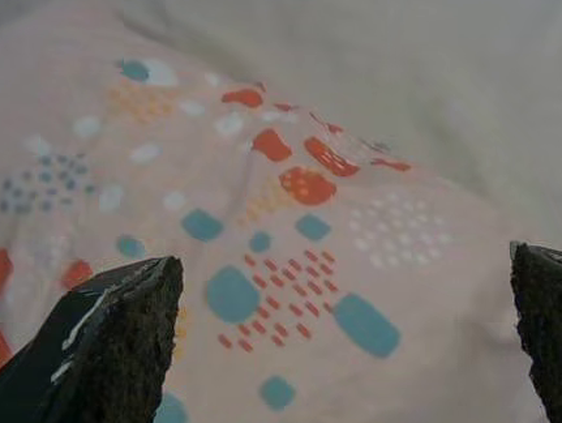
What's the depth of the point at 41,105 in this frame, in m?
0.405 m
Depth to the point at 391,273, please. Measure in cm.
29.7 cm
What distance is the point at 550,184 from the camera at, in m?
0.457 m
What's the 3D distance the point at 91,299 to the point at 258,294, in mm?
211 mm
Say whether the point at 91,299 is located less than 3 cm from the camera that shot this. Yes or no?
No
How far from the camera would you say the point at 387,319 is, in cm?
28.4 cm
